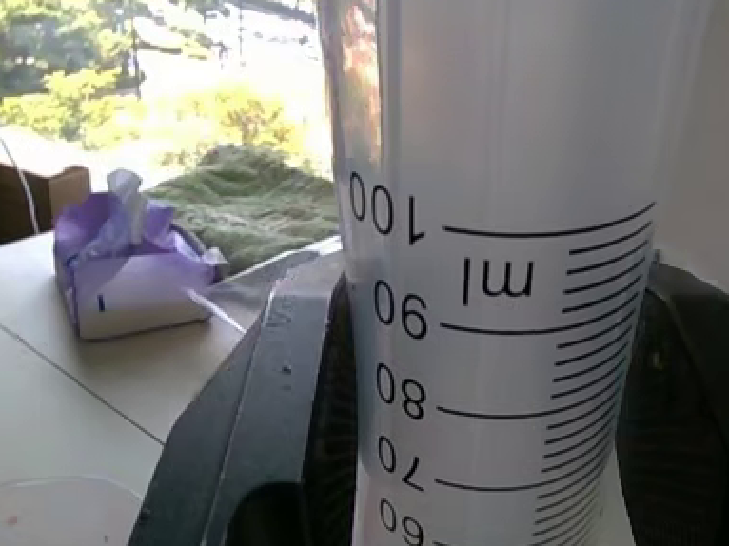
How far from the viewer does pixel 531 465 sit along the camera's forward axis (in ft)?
0.249

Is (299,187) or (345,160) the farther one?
(299,187)

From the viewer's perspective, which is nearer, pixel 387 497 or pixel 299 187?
pixel 387 497

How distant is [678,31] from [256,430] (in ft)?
0.156

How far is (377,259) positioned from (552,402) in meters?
0.022

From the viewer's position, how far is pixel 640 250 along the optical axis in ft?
0.225

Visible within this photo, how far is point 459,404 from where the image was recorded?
0.072 metres

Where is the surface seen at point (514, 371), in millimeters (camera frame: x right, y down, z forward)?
(14, 9, 70)

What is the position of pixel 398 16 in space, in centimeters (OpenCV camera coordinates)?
(0.3, -2.0, 6.0)

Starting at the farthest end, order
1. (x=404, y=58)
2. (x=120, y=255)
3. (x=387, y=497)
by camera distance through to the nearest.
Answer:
(x=120, y=255) → (x=387, y=497) → (x=404, y=58)

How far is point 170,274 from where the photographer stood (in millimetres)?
466

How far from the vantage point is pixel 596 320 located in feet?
0.227

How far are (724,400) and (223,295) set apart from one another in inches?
18.28

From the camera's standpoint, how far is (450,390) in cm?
7.2

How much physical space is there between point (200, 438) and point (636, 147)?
4.3 centimetres

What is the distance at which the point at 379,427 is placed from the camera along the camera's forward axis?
81mm

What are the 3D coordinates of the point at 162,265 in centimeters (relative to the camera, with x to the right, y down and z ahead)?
(-12.0, -0.5, 46.0)

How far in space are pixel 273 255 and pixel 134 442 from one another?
0.149 metres

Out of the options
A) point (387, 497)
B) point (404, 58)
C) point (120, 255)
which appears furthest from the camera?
point (120, 255)

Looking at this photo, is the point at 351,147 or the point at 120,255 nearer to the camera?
the point at 351,147

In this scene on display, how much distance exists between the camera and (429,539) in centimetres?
8.3

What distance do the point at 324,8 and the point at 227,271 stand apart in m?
0.448

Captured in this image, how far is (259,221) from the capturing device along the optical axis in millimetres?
547
